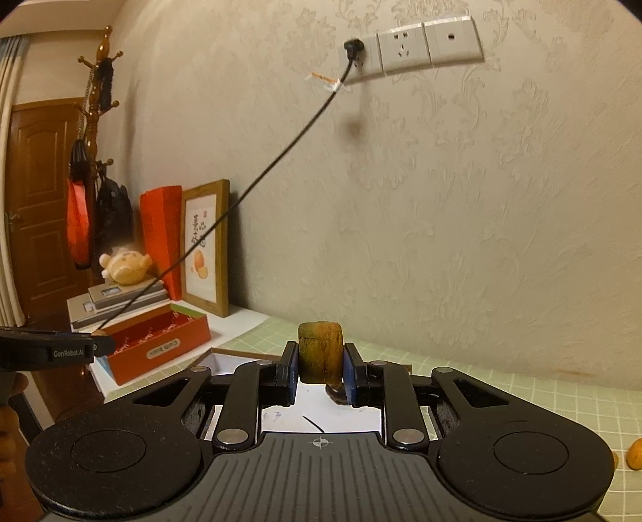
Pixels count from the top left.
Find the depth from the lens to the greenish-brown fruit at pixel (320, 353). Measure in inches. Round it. 5 inches
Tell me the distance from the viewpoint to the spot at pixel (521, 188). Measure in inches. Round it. 13 inches
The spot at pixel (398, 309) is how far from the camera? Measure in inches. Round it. 20 inches
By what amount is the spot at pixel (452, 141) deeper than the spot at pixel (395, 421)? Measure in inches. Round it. 13 inches
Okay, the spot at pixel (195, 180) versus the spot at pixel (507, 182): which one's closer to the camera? The spot at pixel (507, 182)
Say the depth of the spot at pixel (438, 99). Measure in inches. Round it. 15 inches
